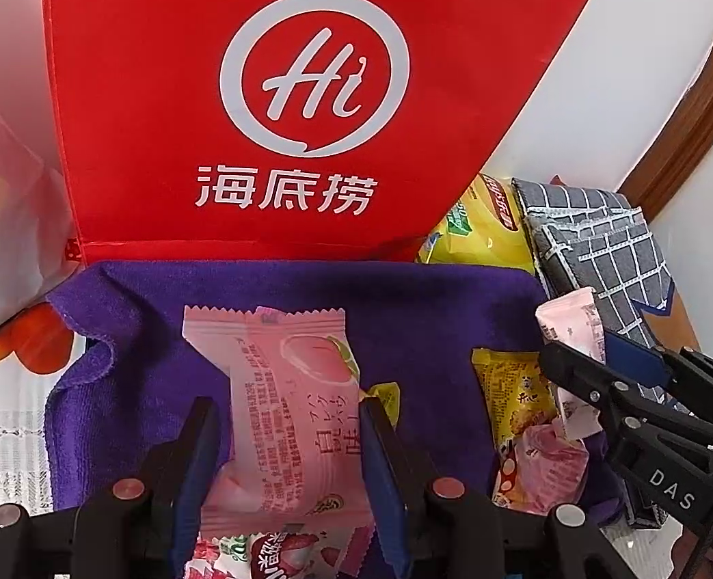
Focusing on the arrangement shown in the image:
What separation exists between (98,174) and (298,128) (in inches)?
3.77

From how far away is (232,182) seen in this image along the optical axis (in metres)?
0.196

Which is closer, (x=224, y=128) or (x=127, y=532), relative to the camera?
(x=127, y=532)

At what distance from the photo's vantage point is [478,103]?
0.633 ft

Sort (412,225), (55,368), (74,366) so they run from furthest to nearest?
(412,225) > (55,368) > (74,366)

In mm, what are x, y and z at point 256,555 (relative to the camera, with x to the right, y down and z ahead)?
(-37, 110, 144)

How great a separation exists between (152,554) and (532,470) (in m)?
0.215

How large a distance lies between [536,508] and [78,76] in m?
0.303

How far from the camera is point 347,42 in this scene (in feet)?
0.496

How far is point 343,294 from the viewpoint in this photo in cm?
27.4

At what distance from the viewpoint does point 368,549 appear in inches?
7.30

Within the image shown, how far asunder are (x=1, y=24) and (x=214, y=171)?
0.170 metres

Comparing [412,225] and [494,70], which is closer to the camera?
[494,70]

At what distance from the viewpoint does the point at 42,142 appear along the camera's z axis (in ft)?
0.667

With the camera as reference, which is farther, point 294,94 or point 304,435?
point 294,94

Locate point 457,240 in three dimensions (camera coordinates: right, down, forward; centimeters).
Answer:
(8.0, -3.8, 32.0)

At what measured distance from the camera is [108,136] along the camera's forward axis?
0.148 metres

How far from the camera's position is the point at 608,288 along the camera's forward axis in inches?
15.36

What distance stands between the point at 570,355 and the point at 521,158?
0.316 metres

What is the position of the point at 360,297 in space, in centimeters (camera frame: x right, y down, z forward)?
(0.3, 0.5, 28.0)

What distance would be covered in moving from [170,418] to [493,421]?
0.203 metres

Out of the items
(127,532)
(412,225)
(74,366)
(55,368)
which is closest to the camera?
(127,532)

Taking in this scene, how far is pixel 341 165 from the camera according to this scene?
0.206 m
